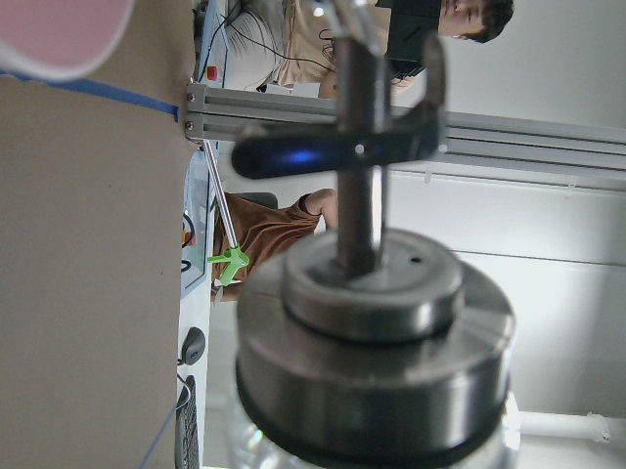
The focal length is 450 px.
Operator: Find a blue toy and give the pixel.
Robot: No blue toy in view, so I can't say.
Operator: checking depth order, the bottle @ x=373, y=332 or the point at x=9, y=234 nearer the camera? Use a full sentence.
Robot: The nearer to the camera, of the bottle @ x=373, y=332 and the point at x=9, y=234, is the bottle @ x=373, y=332.
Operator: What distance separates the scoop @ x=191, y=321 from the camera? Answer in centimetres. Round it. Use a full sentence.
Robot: This photo doesn't show any scoop.
